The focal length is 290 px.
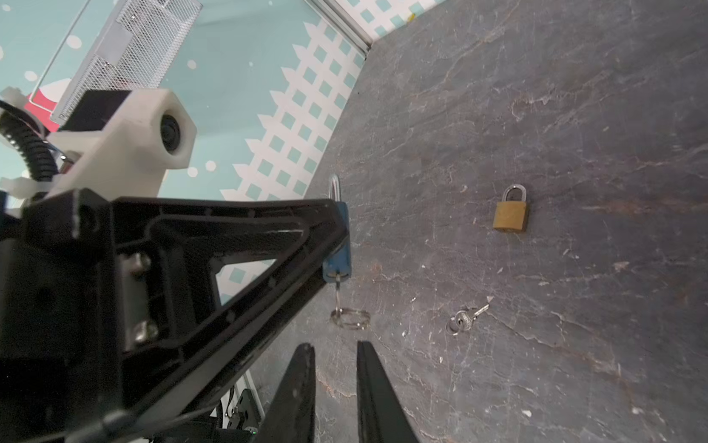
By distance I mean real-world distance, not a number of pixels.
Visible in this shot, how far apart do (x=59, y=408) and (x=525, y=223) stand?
29.2cm

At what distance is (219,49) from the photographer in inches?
22.15

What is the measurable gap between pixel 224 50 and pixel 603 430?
28.63 inches

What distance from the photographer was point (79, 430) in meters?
0.070

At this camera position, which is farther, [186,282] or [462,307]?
[462,307]

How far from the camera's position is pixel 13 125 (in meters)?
0.118

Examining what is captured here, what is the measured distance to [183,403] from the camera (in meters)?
0.086

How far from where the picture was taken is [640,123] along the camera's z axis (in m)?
0.223

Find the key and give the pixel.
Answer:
(337,289)

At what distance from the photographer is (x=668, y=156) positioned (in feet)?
0.675

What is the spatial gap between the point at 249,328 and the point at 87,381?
4.2 cm

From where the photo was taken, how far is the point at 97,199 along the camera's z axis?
0.288ft

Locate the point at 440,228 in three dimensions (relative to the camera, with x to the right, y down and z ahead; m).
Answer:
(0.095, 0.006, 0.326)

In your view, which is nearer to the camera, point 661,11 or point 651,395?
point 651,395

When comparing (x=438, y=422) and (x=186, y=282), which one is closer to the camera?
(x=186, y=282)

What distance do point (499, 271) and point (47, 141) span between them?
1.026 feet

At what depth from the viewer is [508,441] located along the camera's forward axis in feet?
0.712

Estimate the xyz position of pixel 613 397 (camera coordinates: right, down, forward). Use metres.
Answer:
(0.154, 0.097, 0.188)
